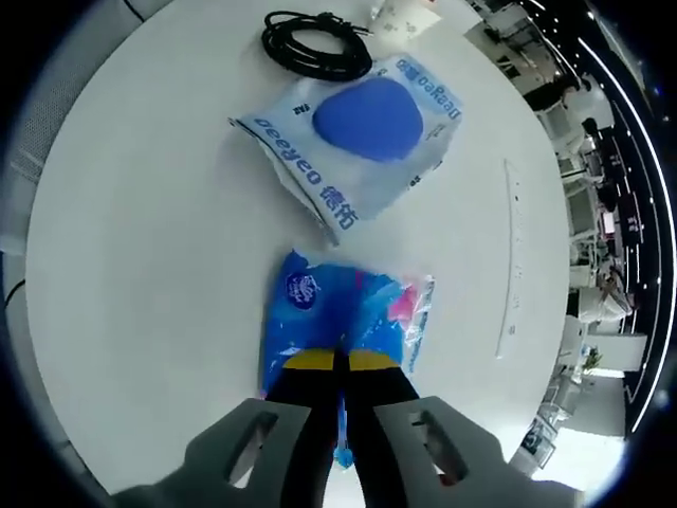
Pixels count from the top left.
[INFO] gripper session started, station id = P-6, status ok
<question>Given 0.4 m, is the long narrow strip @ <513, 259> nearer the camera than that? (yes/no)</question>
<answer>Yes</answer>
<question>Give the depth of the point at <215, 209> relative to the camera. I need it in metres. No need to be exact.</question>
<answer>Roughly 0.12 m</answer>
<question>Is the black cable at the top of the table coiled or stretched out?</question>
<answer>The black cable is coiled into a loop.</answer>
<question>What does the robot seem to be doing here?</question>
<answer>Picking up a blue plastic packet</answer>
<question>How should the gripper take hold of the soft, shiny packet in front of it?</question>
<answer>Close the fingers gently on it so the soft packaging isn't crushed or torn.</answer>
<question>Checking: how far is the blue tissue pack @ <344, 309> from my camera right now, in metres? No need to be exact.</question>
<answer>Roughly 0.11 m</answer>
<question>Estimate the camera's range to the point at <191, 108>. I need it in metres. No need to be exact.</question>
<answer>Roughly 0.11 m</answer>
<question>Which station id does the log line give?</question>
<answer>P-6</answer>
